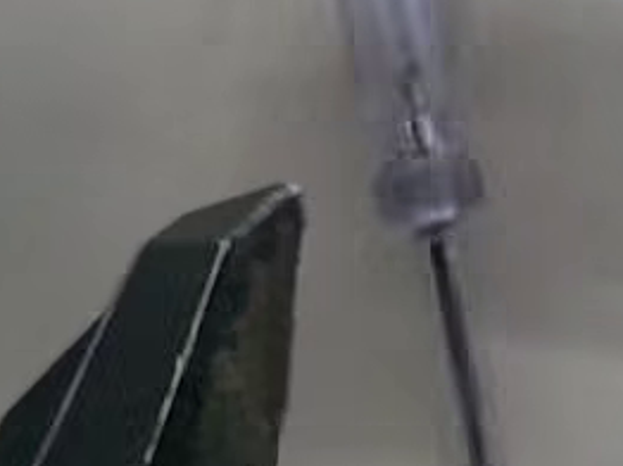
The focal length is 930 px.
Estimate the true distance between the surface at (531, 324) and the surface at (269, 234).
4.3 cm
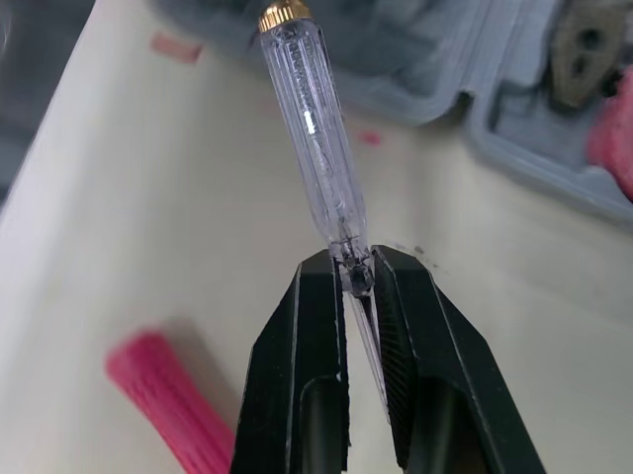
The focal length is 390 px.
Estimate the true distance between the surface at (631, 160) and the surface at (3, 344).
25.9 cm
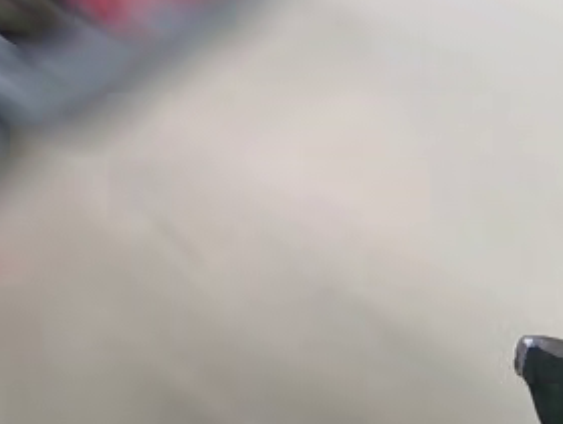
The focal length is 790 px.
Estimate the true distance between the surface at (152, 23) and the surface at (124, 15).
0.8 cm
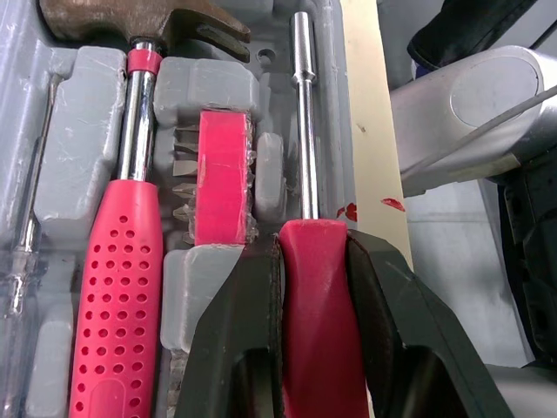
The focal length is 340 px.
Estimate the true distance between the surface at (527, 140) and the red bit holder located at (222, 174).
22.5 cm
